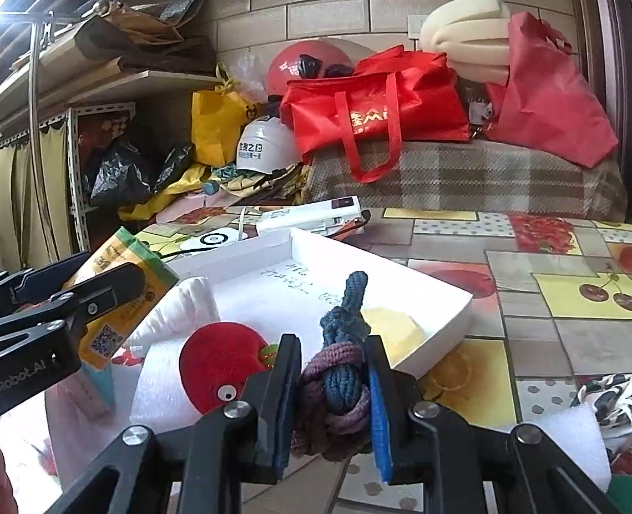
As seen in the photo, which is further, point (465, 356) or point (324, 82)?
point (324, 82)

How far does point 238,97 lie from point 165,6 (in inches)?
16.39

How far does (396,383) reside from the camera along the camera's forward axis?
3.52 inches

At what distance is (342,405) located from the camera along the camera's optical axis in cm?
9.3

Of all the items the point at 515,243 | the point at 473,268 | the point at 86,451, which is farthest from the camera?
the point at 515,243

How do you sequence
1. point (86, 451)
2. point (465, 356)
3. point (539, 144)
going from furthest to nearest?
point (539, 144), point (465, 356), point (86, 451)

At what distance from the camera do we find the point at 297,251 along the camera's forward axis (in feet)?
1.39

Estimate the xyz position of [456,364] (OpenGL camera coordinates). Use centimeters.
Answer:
(10.7, -8.3, -23.7)

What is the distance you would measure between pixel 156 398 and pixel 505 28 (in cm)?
85.4

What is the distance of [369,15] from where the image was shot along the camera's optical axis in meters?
0.86

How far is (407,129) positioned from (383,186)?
0.14 m

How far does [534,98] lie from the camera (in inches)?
20.99

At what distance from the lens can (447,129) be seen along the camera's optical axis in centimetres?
65.3

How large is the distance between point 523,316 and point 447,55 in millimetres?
649

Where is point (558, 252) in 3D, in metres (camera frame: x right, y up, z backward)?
(0.341, 0.006, -0.395)

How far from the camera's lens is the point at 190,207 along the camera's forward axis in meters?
0.91

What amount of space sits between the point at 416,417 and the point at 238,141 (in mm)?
952

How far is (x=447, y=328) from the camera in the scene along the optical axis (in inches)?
8.90

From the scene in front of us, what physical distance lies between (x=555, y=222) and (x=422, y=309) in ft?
1.19

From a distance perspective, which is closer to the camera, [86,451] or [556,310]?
[86,451]

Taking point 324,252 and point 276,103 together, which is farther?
point 276,103

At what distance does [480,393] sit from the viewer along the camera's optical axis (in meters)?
0.20

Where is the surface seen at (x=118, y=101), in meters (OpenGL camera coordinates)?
(-0.688, 0.533, -0.950)
